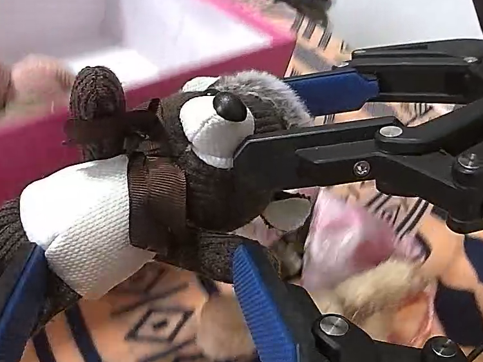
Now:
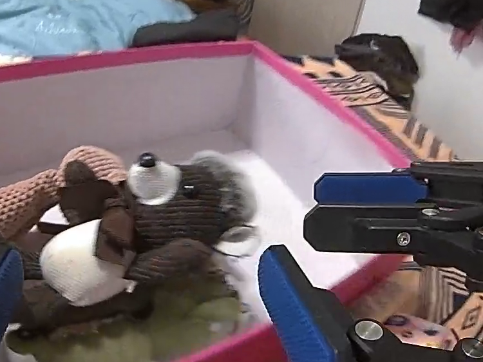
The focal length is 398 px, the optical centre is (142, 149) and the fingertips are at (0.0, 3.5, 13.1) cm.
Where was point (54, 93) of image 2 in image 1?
out of view
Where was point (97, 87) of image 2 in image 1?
out of view
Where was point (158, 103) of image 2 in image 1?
[29, 13]
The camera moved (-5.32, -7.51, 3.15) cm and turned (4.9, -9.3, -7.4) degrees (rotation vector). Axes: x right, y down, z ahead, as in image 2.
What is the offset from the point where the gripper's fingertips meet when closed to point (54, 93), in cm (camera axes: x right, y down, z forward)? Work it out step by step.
Same point in image 1: out of view, so can't triangulate
Depth ≈ 33.1 cm
Right of the camera ≈ -7.5 cm
Down from the camera ≈ -4.8 cm
From the fingertips = (right, down, depth) − fingertips = (-7.5, -4.8, 33.1) − (0.0, 3.5, 13.1) = (-7.5, -8.3, 20.0) cm
Between the fingers? no
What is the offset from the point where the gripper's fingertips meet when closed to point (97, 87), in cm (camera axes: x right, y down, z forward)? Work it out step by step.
Same point in image 1: out of view, so can't triangulate
Depth ≈ 34.6 cm
Right of the camera = (x − centre x) × depth ÷ focal length = (97 − 142) × 34.6 ÷ 398 = -3.9 cm
Down from the camera = (y − centre y) × depth ÷ focal length = (87 − 149) × 34.6 ÷ 398 = -5.4 cm
From the fingertips = (right, down, depth) − fingertips = (-3.9, -5.4, 34.6) − (0.0, 3.5, 13.1) = (-3.9, -8.9, 21.5) cm
Between the fingers? no
